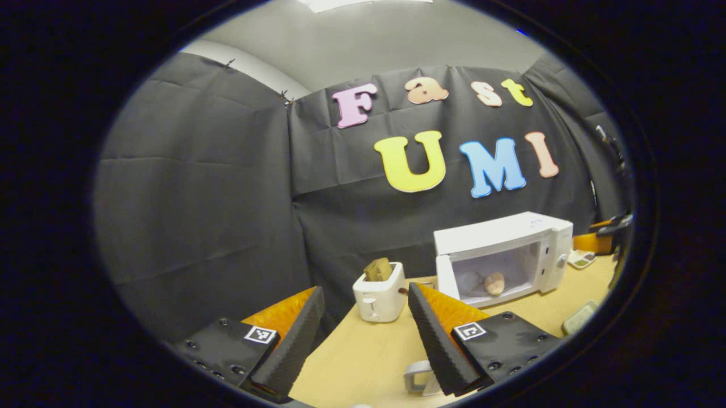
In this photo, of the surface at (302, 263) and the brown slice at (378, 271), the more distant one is the surface at (302, 263).
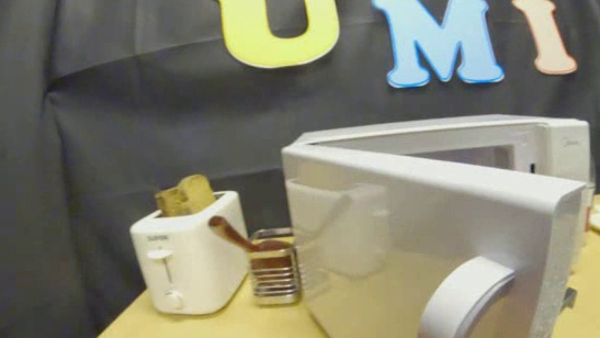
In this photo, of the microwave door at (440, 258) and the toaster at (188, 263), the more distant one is the toaster.
